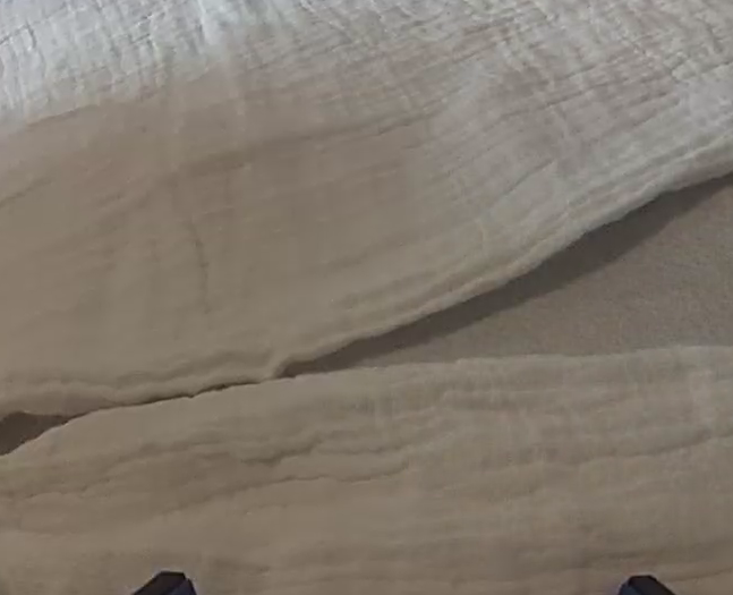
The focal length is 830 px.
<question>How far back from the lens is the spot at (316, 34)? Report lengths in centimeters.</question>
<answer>The depth is 30 centimeters.</answer>
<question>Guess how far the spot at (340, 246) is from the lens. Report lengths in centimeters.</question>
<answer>Roughly 23 centimeters.</answer>
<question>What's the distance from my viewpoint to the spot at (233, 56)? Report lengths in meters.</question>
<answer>Its depth is about 0.31 meters.</answer>
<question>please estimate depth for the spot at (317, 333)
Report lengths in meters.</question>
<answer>I'd estimate 0.21 meters.</answer>
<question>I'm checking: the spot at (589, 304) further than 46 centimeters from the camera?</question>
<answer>no</answer>
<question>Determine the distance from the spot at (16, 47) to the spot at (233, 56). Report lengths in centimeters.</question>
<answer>Approximately 13 centimeters.</answer>
